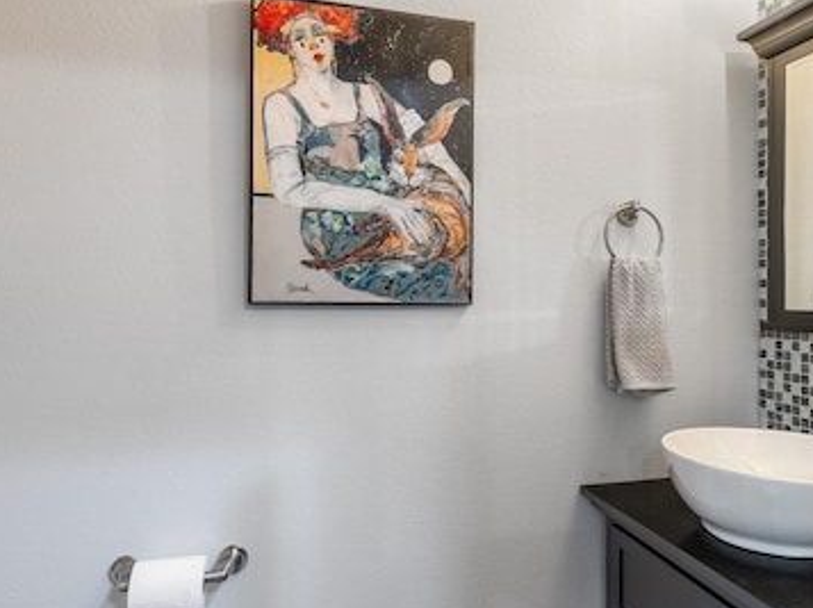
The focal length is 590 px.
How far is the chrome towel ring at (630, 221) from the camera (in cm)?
144.2
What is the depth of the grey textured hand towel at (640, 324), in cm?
138.9
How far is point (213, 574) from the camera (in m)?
1.175
